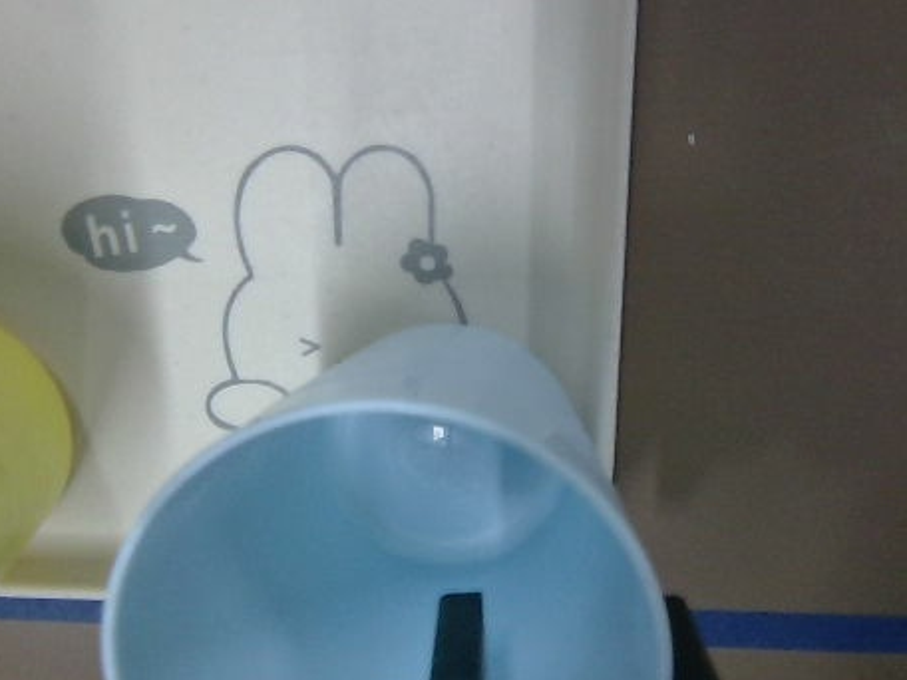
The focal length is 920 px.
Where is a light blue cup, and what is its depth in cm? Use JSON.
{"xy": [424, 474], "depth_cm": 20.4}
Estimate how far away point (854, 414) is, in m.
0.204
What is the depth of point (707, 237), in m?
0.195
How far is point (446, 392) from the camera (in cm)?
13.4
